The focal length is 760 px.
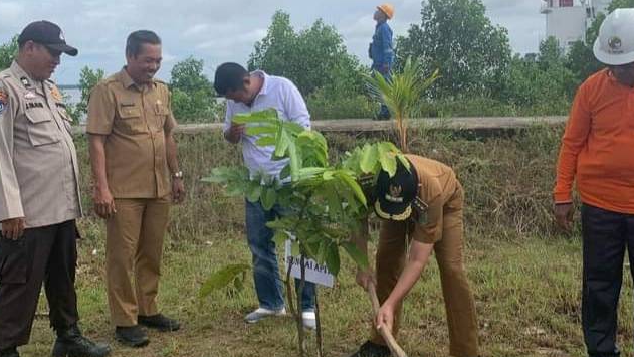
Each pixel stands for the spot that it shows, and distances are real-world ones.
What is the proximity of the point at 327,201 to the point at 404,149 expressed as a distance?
1.17m

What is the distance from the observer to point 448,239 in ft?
11.7

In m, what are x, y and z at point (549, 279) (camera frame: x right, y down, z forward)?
(1.65, 0.72, 5.41)

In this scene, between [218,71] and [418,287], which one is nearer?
[218,71]

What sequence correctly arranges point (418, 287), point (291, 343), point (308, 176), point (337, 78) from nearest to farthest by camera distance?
point (308, 176), point (291, 343), point (418, 287), point (337, 78)

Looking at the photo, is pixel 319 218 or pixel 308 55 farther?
pixel 308 55

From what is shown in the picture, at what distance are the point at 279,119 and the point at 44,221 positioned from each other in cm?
151

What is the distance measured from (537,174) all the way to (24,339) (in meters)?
5.38

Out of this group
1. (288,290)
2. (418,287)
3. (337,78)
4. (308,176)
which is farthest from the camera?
(337,78)

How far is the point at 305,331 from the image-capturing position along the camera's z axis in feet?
15.1

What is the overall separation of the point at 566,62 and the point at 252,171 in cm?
1092

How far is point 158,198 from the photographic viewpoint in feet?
14.7

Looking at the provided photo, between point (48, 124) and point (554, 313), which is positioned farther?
point (554, 313)

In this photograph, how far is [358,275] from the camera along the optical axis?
3567 mm

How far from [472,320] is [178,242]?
3.97 m

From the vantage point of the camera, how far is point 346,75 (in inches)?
494

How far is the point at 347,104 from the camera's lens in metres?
10.0

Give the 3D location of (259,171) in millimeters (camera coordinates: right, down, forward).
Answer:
(-240, -29, 3184)

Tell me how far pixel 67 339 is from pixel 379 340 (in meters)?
1.72

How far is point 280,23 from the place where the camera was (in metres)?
13.1

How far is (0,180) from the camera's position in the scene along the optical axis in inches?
140

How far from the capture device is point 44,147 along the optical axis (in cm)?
384

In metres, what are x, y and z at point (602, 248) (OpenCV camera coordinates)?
(1.39, 0.34, 3.70)
